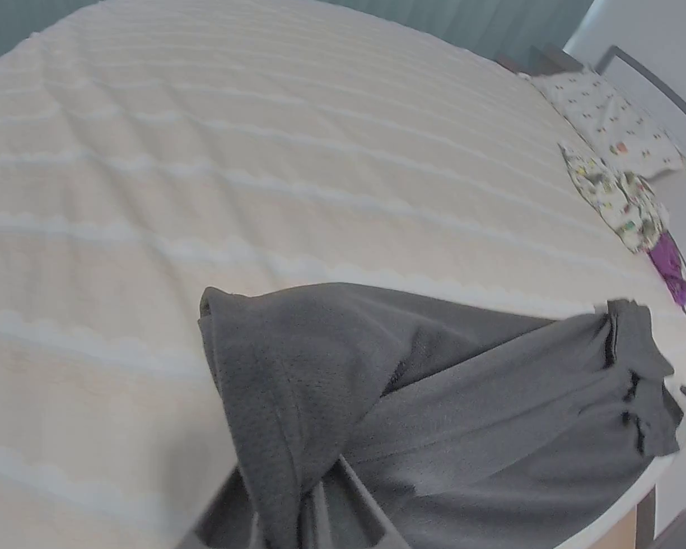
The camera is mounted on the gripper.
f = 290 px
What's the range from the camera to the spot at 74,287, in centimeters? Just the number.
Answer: 13.0
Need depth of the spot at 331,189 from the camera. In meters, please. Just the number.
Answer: 0.246
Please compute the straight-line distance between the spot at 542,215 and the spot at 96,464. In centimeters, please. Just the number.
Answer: 52.0
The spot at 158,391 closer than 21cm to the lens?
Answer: Yep
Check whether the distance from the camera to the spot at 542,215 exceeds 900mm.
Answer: Nope
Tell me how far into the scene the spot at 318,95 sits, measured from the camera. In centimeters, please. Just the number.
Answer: 33.9
